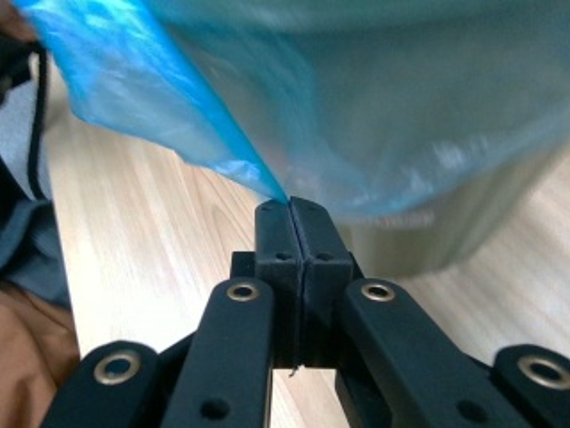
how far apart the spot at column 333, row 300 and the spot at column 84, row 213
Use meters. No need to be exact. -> 0.29 m
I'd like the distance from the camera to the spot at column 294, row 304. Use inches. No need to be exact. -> 3 in
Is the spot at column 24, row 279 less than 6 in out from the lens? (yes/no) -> no
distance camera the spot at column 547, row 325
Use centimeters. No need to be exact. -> 21 cm
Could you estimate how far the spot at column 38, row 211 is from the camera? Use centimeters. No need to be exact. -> 35 cm
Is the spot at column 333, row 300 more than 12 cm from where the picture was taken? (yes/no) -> no
